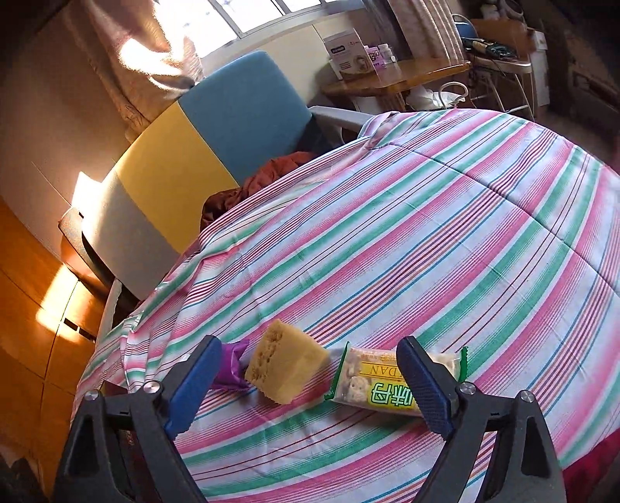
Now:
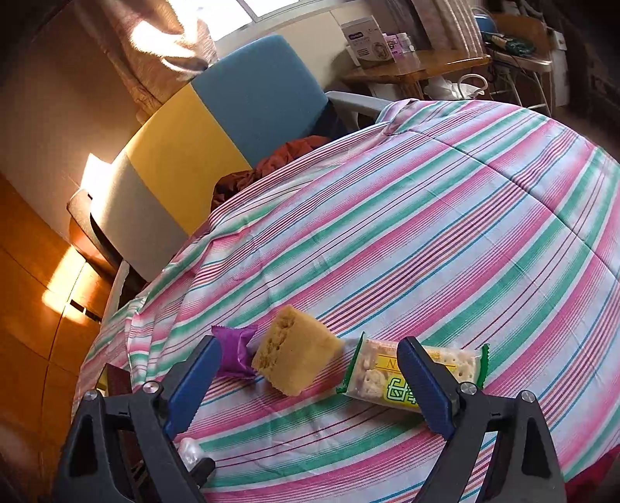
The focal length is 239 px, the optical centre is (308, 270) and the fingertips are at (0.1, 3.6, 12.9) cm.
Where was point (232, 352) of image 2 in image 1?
[226, 366]
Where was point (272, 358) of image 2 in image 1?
[263, 370]
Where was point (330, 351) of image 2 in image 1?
[317, 361]
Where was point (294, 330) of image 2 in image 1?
[283, 343]
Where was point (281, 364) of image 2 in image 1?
[272, 375]
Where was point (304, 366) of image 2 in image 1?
[294, 376]
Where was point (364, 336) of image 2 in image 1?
[348, 346]
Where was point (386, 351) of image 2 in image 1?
[369, 359]
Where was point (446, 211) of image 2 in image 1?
[425, 222]
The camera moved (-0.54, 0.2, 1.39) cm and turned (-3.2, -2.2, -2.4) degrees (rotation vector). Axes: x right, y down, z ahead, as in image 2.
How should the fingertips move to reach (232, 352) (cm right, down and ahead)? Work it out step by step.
Same point in image 1: (226, 366)
Lens distortion: too large to triangulate
Estimated depth ≈ 21.3 cm
Right of the camera ≈ -7.4 cm
Down from the camera ≈ 7.9 cm
Offset = (right, down, depth) - fingertips = (-7.4, 7.9, 21.3) - (0.1, 3.6, 12.9) = (-7.5, 4.3, 8.4) cm
Between the fingers? no
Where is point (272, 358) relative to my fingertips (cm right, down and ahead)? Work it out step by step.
Same point in image 1: (263, 370)
Lens distortion: small
Without the rotation = (263, 370) rotated by (3.2, 2.2, 2.4) degrees = (270, 352)
Shift in y = 352 - 358 = -6 px, too small to triangulate
Estimated depth ≈ 19.0 cm
Right of the camera ≈ -3.1 cm
Down from the camera ≈ 7.4 cm
Offset = (right, down, depth) - fingertips = (-3.1, 7.4, 19.0) - (0.1, 3.6, 12.9) = (-3.2, 3.8, 6.1) cm
Between the fingers? no
